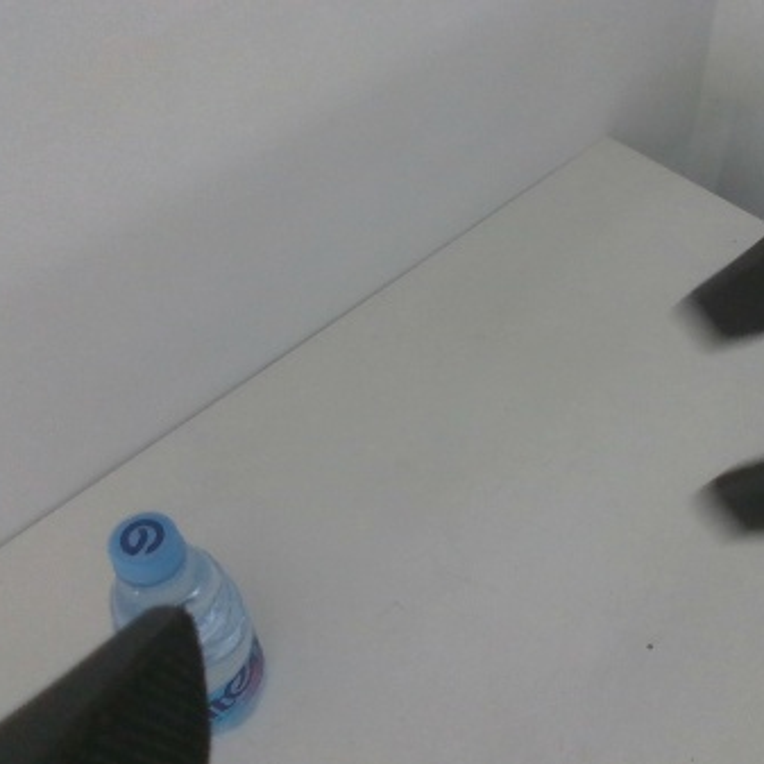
> I need to center on the bottle located at (168,570). Shift left or right? Answer in a sentence.
The lateral correction needed for the bottle located at (168,570) is to the left.
> Tell me the along-axis distance from the gripper's tips to the bottle located at (168,570). Roughly is fine. Answer in a sentence.
Looking down the gripper's axis, the fingertips are behind the bottle located at (168,570) by 31 centimeters.
